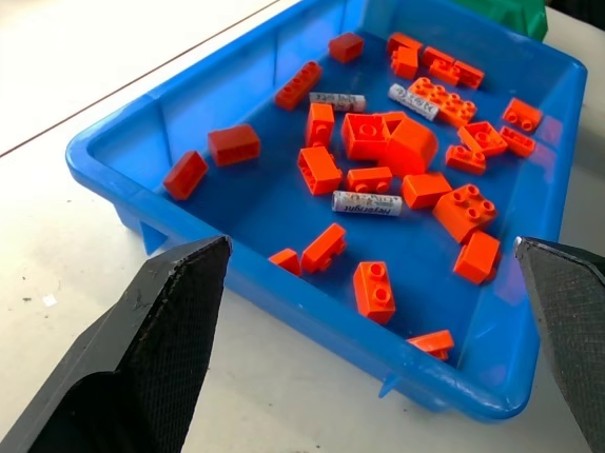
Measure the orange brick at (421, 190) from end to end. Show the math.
Physical span ~ 3.3 cm
Edges: (401, 193), (450, 188)
Span in the image = sqrt((450 - 401)**2 + (193 - 188)**2) = 49 px
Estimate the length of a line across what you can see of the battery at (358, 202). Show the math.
Physical span ~ 4.5 cm
Edges: (332, 200), (401, 206)
Span in the image = sqrt((401 - 332)**2 + (206 - 200)**2) = 69 px
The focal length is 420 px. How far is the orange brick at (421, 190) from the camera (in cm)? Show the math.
Distance from the camera = focal length * physical span / span in the image = 420 * 3.3 / 49 = 28.3 cm
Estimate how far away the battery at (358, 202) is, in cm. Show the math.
Distance from the camera = focal length * physical span / span in the image = 420 * 4.5 / 69 = 27.4 cm
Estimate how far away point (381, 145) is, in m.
0.29
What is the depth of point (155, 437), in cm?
6.4
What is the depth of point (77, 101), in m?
0.27
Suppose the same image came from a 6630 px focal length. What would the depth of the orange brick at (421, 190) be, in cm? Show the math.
Distance from the camera = focal length * physical span / span in the image = 6630 * 3.3 / 49 = 446.5 cm
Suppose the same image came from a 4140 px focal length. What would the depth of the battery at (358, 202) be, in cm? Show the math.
Distance from the camera = focal length * physical span / span in the image = 4140 * 4.5 / 69 = 270.0 cm
